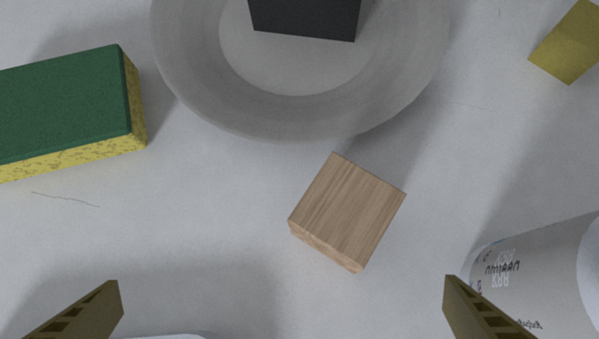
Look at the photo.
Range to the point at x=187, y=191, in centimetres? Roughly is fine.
The depth of the point at x=187, y=191 is 23 cm.
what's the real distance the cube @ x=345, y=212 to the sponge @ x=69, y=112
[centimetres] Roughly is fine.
The vector from the cube @ x=345, y=212 to the sponge @ x=69, y=112 has a length of 17 cm.
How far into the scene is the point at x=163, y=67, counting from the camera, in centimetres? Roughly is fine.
The depth of the point at x=163, y=67 is 24 cm.
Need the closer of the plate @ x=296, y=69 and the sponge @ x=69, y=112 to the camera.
Of the two, the plate @ x=296, y=69 and the sponge @ x=69, y=112, the one nearest the camera is the sponge.
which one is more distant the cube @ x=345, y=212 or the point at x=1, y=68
Seen from the camera, of the cube @ x=345, y=212 and the point at x=1, y=68 the further one is the point at x=1, y=68.
